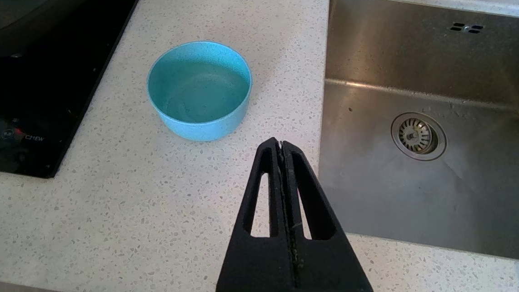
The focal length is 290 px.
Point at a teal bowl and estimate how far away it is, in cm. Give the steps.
Position in the image: (199, 84)
Edge pixels: (188, 139), (207, 41)
Span in the image = √((207 − 188)² + (139 − 41)²) = 100 px
Physical span ≈ 12.1 cm
Depth = focal length × physical span ÷ span in the image = 290 × 12.1 ÷ 100 = 35.1 cm
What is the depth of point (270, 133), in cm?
37.0
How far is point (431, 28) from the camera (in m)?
0.465
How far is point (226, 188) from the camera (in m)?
0.339
